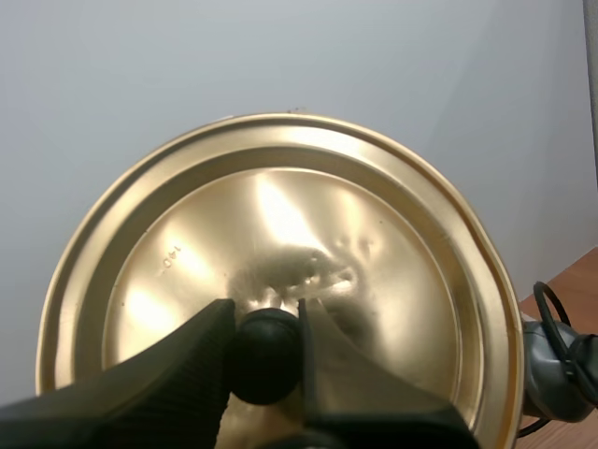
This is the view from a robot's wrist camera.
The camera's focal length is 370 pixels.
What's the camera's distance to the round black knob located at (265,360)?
around 11.3 cm
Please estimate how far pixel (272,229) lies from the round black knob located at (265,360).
around 5.2 cm
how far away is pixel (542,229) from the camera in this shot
around 66.0 cm
